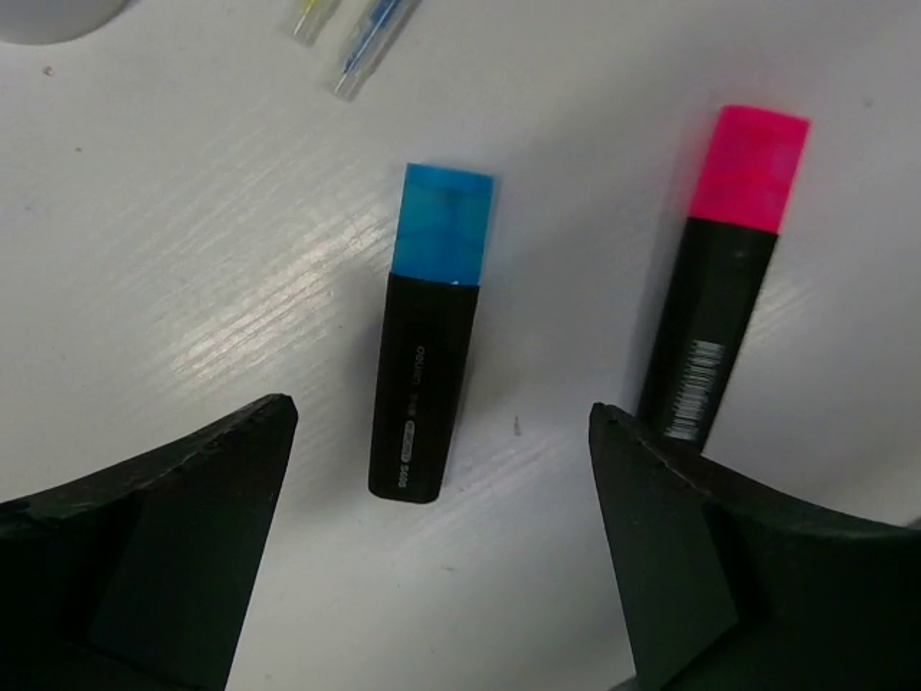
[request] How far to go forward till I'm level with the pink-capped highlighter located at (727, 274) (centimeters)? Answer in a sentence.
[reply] The pink-capped highlighter located at (727, 274) is 4.1 centimetres ahead.
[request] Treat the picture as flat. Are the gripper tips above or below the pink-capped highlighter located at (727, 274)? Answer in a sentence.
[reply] In the picture, the gripper tips are below the pink-capped highlighter located at (727, 274).
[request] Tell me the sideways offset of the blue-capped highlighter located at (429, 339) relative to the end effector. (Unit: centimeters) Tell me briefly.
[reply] 0.3 centimetres left or so.
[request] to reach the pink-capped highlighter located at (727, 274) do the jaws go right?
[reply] Yes
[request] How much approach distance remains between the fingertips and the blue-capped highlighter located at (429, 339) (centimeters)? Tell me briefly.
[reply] 2.8 centimetres along the approach axis.
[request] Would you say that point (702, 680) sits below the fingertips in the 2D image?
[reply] Yes.
